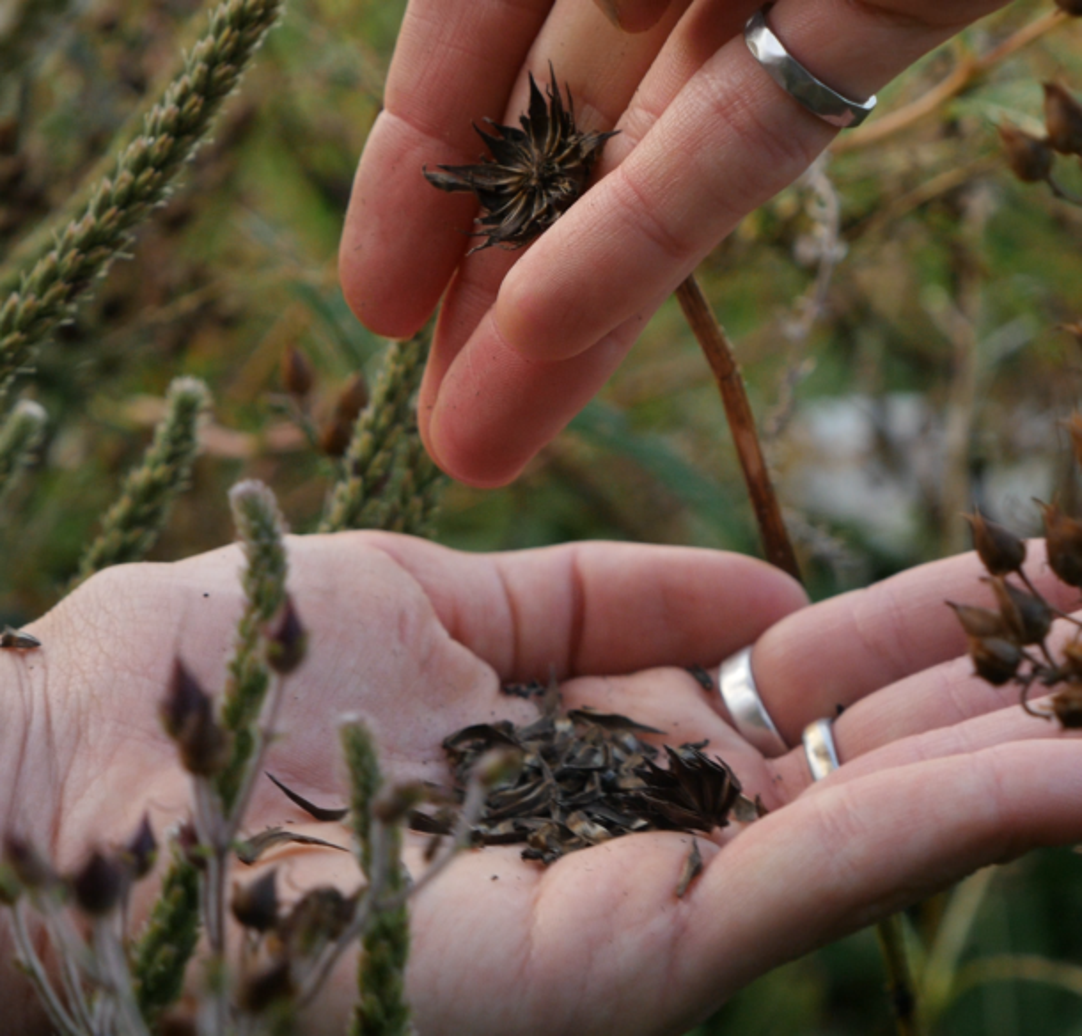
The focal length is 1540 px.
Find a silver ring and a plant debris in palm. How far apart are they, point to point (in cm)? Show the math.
Silver ring: pixel (749, 705), depth ≈ 27.9 cm
Plant debris in palm: pixel (588, 781), depth ≈ 25.6 cm
Offset in the image plane ≈ 3.2 cm
Depth offset = 27.9 − 25.6 = 2.3 cm
Total distance = √(offset in the image plane² + depth offset²) = √(3.2² + 2.3²) = 3.9 cm
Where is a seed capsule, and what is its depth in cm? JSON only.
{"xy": [1022, 612], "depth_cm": 19.0}
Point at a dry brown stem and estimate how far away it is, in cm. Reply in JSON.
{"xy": [740, 423], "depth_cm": 26.2}
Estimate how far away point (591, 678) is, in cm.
29.5
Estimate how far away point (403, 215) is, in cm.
26.1
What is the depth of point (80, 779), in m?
0.222
